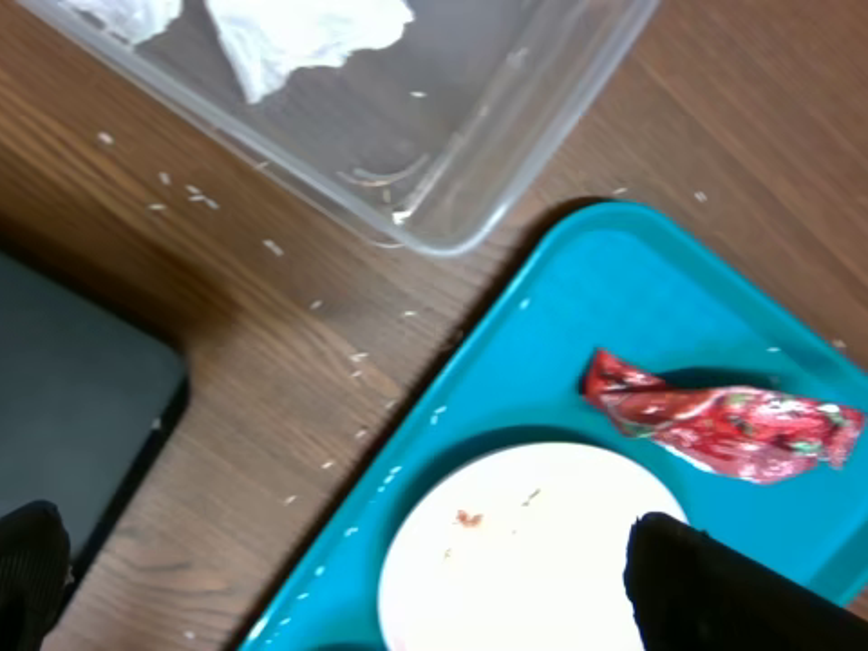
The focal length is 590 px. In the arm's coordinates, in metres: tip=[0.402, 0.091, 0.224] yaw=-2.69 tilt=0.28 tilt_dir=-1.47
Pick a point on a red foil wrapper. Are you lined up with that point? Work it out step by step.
Red foil wrapper: pixel (754, 434)
Where the gripper would land: (307, 307)
Offset right in the picture ~ 0.237 m
Offset up in the picture ~ -0.065 m
Picture right, in the arm's axes = (cos(yaw), sin(yaw)) = (cos(-2.69), sin(-2.69)) = (-0.900, -0.436)
Picture up, in the arm's axes = (-sin(yaw), cos(yaw)) = (0.436, -0.900)
Move = offset right * picture right + offset up * picture up = 0.237 * (-0.900, -0.436) + (-0.065) * (0.436, -0.900) = (-0.242, -0.045) m
Goal = tip + move = (0.402, 0.091) + (-0.242, -0.045) = (0.160, 0.046) m
Length of the move = sqrt((-0.242)**2 + (-0.045)**2) = 0.246 m
Lined up (within 0.02 m)? 0.246 >= 0.02, so no
